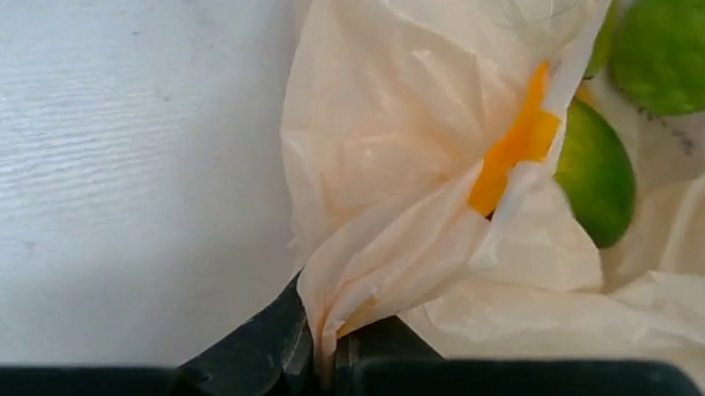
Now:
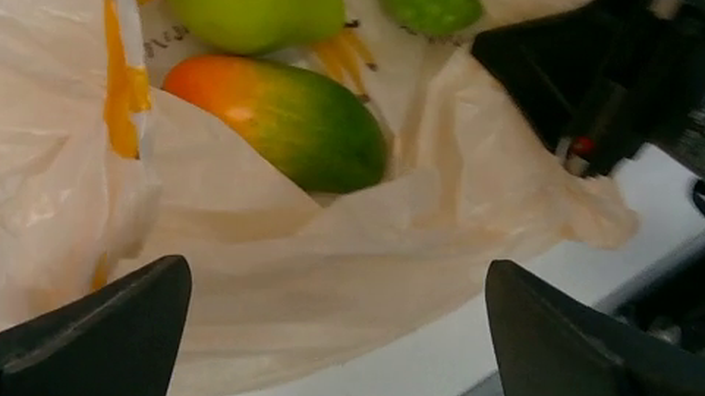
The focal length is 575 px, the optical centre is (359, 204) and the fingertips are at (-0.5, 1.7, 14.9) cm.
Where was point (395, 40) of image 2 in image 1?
[615, 102]
